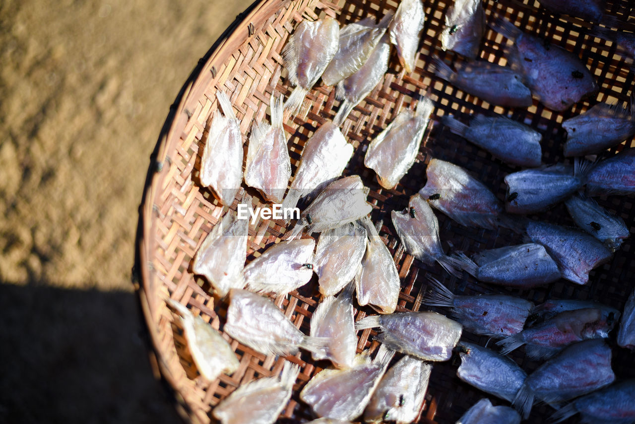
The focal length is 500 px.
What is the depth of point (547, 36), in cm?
48.0
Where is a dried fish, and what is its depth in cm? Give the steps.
Location: (559, 331)
Opposite edges: (501, 349), (614, 318)
Apparent span = √((614 - 501)² + (349 - 318)²) = 117 px
Real span ≈ 10.0 cm
Depth = focal length × real span / apparent span = 500 × 10.0 / 117 = 42.7 cm
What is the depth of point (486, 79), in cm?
47.4
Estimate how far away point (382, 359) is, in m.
0.429
